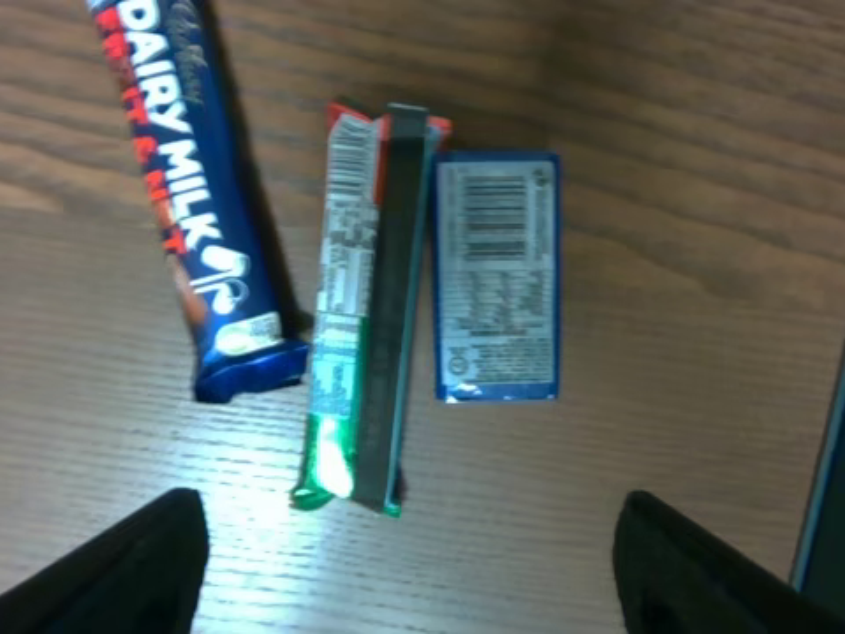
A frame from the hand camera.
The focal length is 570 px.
Q1. Distance of the larger dark blue wrapper from the gripper fingertips, in inches? A rough figure will do.
A1. 6 inches.

Q2. To center the gripper on the small blue packet at [497, 187], go left or right?
1) left
2) right
A2. 2) right

Q3. I need the approach-axis distance from the fingertips to the small blue packet at [497, 187].
1) 4 inches
2) 9 inches
3) 6 inches
4) 13 inches
A3. 1) 4 inches

Q4. Per the end effector's camera, does it need to go up or down to point at the small blue packet at [497, 187]?
1) down
2) up
A4. 2) up

